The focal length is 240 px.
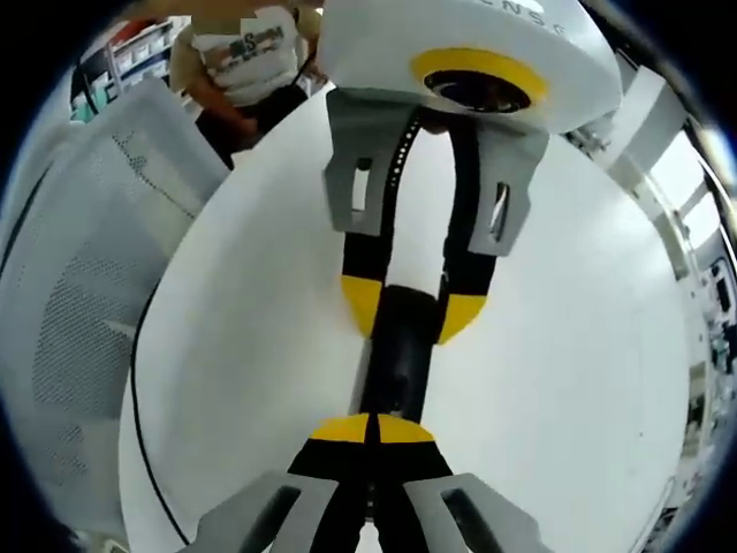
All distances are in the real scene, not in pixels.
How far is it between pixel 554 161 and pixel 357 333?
46.5 centimetres

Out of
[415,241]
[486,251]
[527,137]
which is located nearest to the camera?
[527,137]

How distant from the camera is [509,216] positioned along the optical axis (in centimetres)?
9.1

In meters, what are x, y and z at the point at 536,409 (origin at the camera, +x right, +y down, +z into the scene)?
(0.133, 0.091, 0.146)

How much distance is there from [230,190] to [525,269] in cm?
29.0

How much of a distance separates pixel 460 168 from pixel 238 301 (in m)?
0.159

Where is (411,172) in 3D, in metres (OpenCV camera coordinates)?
(0.042, -0.125, 0.221)

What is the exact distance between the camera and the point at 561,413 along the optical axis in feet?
0.477

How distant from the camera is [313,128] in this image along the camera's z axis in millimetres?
240

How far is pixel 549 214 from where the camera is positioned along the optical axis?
0.230 metres

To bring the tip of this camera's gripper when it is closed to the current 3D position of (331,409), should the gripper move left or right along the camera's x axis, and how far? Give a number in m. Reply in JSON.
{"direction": "left", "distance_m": 0.035}

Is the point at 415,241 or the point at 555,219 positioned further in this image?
the point at 555,219

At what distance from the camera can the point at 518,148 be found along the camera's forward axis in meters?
0.070

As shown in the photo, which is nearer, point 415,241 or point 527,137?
point 527,137

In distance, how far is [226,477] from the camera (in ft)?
0.359

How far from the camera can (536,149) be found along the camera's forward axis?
0.066 metres

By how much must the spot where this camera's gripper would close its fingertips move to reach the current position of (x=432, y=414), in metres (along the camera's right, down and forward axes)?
(0.029, 0.022, 0.014)

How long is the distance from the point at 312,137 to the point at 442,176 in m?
0.154

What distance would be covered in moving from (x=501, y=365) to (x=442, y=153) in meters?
0.237

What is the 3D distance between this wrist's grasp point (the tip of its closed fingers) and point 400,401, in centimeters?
0.7

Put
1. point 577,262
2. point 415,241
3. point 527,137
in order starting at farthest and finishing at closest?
point 577,262, point 415,241, point 527,137

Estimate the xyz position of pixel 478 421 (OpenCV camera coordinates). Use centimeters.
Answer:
(7.6, 8.7, 14.2)

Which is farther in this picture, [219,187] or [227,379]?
[219,187]

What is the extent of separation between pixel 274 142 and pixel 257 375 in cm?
24.8

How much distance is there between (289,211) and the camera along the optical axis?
187 millimetres

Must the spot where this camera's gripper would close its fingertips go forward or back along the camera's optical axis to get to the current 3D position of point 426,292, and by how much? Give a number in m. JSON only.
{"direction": "forward", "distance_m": 0.045}

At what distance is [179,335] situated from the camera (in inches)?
5.53
